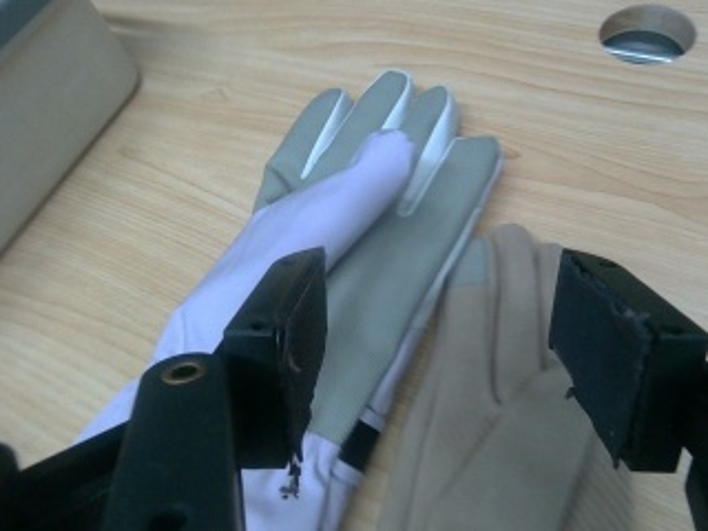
Say which is more distant from the camera: the lavender glove at (390, 186) or the spot at (582, 189). Use a full sentence.

Of the lavender glove at (390, 186) and the spot at (582, 189), the more distant from the viewpoint is the spot at (582, 189).

distance from camera to the spot at (673, 40)? [meters] Use a full sentence.

The spot at (673, 40) has a depth from the camera of 0.251 m.

Which one's further back, the spot at (596, 151) or the tan glove at (501, 366)? Use a full sentence.

Seen from the camera, of the spot at (596, 151) and the tan glove at (501, 366) the further one is the spot at (596, 151).

distance camera the spot at (158, 191)
[meters] Use a full sentence.

The spot at (158, 191) is at a depth of 0.292 m.

what is distance of the spot at (184, 317) to the camera
[meters] Use a full sentence.

The distance from the camera to the spot at (184, 317) is 0.204 m.

